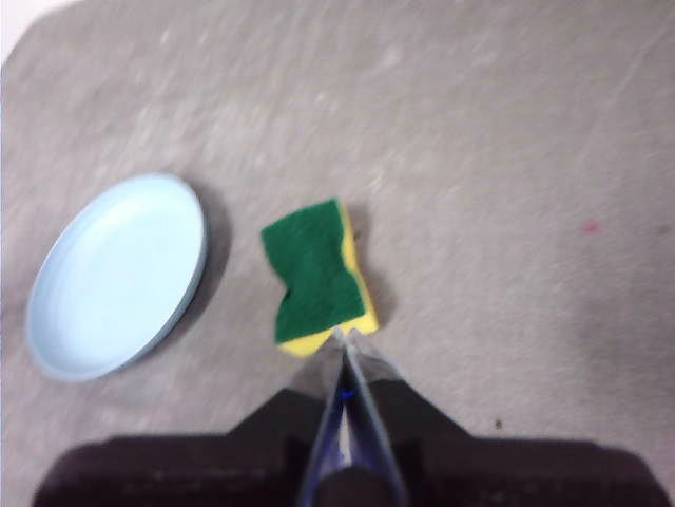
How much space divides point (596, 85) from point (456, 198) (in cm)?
12.6

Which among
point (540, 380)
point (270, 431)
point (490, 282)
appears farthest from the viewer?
point (490, 282)

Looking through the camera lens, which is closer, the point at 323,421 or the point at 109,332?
the point at 323,421

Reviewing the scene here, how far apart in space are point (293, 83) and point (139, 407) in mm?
332

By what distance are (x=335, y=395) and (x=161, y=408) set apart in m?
0.32

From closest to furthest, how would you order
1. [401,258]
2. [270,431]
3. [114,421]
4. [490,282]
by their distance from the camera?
[270,431] → [490,282] → [401,258] → [114,421]

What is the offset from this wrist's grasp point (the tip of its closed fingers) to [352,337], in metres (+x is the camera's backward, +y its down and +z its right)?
(-0.210, 0.030, 0.004)

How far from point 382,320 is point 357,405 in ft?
0.74

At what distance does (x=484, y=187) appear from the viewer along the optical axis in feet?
1.12

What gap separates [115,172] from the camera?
0.55m

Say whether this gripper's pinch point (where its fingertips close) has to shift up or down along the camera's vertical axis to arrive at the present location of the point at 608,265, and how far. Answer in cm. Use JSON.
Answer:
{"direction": "up", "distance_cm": 2.2}

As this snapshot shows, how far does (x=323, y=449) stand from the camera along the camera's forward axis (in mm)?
89

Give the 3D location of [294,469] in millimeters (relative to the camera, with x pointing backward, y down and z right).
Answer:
(-65, 30, -7)

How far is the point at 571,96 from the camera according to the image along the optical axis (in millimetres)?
343

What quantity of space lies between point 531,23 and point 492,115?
9.4cm

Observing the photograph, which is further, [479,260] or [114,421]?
[114,421]

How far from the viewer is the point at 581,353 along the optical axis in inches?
10.56

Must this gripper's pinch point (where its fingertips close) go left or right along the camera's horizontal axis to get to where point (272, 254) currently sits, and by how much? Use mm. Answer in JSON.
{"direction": "left", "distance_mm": 56}

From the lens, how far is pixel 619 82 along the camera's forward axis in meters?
0.33

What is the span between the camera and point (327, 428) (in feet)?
0.31

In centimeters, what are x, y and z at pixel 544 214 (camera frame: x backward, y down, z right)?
(-31.3, -2.4, 13.0)

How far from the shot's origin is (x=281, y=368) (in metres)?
0.35

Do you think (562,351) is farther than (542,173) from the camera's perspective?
No

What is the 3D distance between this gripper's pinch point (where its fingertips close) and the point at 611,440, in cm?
19.4

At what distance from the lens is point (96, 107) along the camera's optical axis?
0.64m

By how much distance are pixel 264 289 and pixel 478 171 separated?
189 mm

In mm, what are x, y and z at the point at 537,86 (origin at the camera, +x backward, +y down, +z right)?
(-360, -125, 144)
